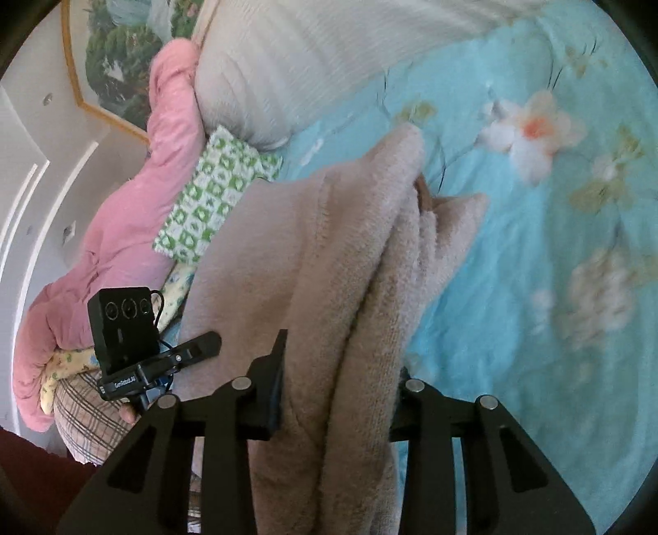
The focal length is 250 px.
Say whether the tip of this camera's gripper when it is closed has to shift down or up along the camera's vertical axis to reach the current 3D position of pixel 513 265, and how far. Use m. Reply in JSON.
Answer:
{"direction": "up", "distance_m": 0.042}

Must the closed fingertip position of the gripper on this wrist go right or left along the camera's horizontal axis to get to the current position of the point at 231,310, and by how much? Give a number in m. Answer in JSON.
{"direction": "left", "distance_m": 0.066}

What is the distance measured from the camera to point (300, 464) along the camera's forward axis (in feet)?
0.24

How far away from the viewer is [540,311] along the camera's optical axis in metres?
0.10

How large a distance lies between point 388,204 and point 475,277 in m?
0.09

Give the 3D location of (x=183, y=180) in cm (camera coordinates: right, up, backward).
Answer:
(-35.8, 23.0, -52.4)

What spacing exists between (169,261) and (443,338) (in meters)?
0.65

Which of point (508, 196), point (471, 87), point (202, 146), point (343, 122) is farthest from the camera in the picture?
point (202, 146)

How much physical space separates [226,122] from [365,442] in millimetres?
719

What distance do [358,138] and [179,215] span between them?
1.501 ft

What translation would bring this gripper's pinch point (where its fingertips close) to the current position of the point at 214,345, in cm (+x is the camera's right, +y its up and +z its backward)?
(-8.0, -1.3, -2.8)

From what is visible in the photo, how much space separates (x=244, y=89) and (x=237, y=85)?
0.058ft

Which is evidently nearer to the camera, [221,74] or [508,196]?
[508,196]

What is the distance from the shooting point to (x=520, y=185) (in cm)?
13.3

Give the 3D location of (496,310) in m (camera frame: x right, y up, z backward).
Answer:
(0.098, -0.021, -0.123)

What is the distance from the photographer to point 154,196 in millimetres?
492

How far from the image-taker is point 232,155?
1.807 feet

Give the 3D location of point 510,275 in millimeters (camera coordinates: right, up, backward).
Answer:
(109, -1, -124)

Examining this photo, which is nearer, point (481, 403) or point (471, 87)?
point (481, 403)

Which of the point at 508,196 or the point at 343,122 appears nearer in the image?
the point at 508,196

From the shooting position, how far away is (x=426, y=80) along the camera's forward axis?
0.23 m

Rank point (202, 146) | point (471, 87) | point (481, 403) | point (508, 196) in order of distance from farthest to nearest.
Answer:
point (202, 146)
point (471, 87)
point (508, 196)
point (481, 403)

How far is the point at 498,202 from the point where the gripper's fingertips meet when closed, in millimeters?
148

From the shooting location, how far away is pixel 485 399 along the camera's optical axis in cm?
6.6

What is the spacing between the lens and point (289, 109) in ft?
1.54

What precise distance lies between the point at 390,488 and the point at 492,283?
12.5cm

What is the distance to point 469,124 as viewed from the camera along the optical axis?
0.586ft
